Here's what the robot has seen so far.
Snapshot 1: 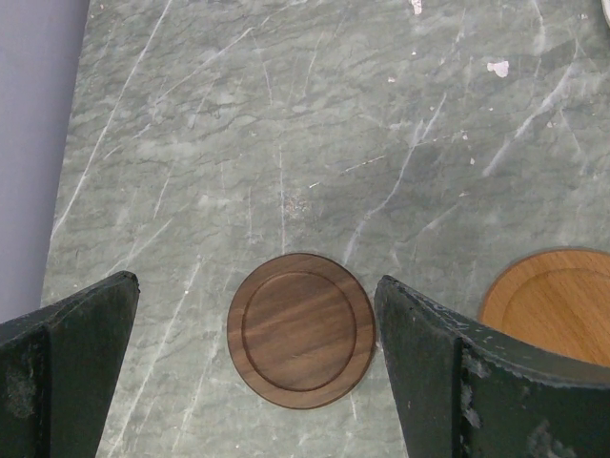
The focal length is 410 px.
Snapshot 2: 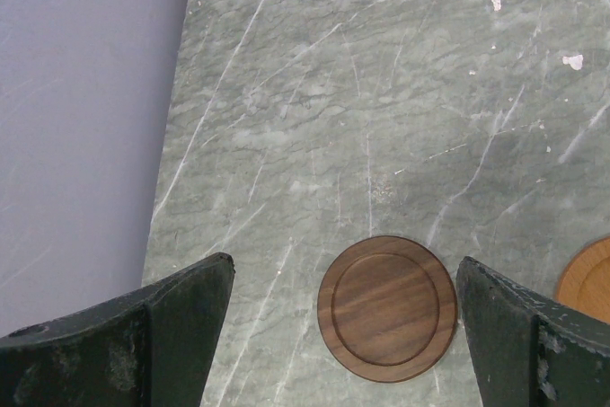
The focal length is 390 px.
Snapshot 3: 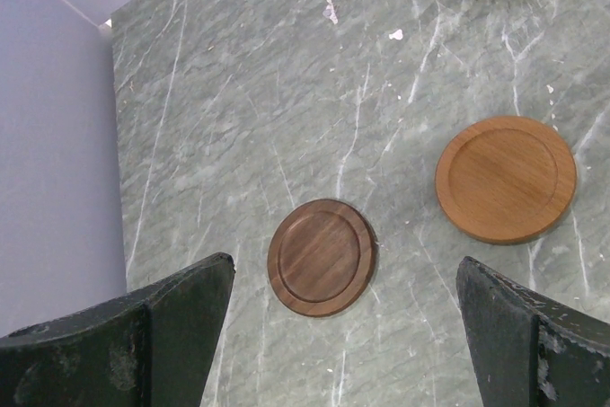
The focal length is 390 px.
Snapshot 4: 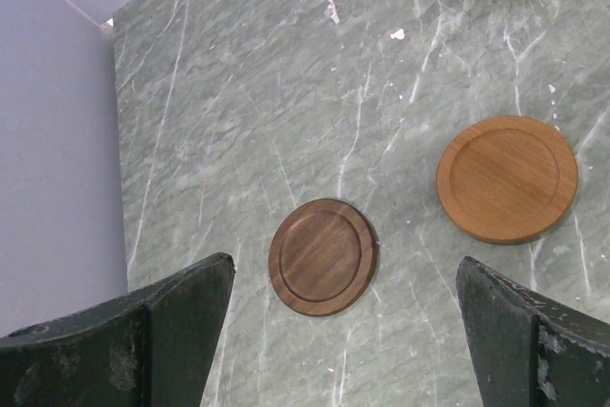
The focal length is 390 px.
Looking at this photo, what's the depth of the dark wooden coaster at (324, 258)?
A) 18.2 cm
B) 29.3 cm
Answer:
B)
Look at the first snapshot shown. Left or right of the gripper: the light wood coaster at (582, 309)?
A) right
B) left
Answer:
A)
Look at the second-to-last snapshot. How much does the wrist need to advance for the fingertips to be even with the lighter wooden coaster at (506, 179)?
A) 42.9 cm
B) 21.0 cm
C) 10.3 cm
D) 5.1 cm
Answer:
C)
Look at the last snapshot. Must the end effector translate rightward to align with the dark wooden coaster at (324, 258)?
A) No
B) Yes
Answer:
A)
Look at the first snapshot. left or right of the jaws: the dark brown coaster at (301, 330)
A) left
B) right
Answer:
B)
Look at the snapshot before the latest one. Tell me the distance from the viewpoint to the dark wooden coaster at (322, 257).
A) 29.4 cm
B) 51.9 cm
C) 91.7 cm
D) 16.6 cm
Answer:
A)
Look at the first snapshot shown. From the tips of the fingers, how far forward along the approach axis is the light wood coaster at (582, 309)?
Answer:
1.9 cm
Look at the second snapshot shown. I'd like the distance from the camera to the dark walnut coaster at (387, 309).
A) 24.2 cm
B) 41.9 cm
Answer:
A)
